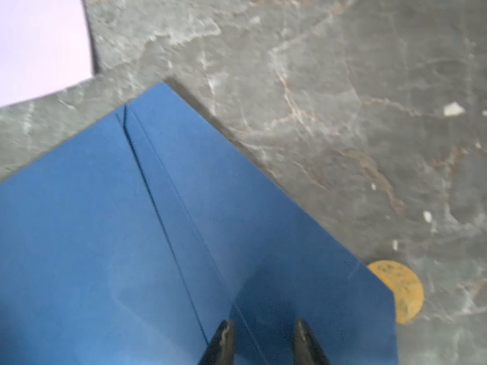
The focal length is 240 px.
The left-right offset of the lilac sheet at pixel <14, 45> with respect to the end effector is 10.1 centimetres left.
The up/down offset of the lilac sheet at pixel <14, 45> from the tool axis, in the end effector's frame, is 9.5 centimetres up.
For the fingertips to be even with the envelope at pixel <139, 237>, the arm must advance 1.5 centimetres.
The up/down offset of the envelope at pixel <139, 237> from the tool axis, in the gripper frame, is 3.1 centimetres up.
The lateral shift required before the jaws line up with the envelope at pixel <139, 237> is 5.1 centimetres left.
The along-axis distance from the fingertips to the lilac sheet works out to 4.6 centimetres.
